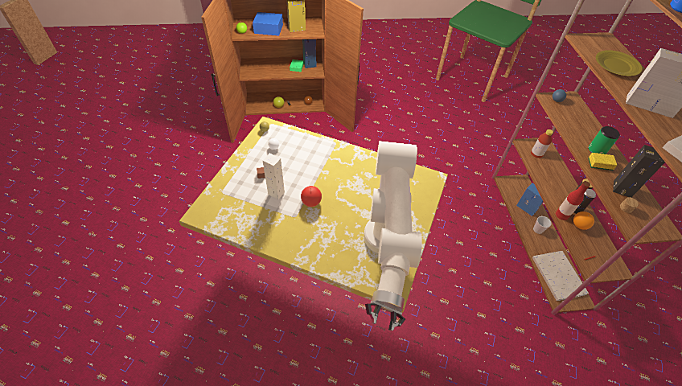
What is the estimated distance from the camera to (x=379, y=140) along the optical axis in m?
2.675

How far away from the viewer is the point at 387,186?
116.8 centimetres

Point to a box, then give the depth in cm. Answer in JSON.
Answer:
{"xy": [273, 176], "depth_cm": 133.2}

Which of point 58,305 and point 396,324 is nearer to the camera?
point 396,324

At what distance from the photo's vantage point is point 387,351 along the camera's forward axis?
184.1cm

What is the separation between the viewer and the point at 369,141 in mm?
2668

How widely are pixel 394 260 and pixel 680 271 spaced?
1.952 meters

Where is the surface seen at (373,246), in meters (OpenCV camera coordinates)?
(0.101, 0.166, 1.286)

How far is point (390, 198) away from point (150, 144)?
6.474 ft

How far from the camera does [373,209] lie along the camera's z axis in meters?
1.168

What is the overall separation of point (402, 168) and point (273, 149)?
58.4 cm

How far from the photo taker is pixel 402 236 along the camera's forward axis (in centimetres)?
111.9

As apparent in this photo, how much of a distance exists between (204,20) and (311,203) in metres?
1.184

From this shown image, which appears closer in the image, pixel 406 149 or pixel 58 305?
pixel 406 149

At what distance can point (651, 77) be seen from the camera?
54.64 inches

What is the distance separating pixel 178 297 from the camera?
77.26 inches

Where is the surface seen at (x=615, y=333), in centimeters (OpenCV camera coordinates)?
(128.2, 65.5, 193.1)

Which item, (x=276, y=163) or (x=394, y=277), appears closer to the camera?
(x=394, y=277)
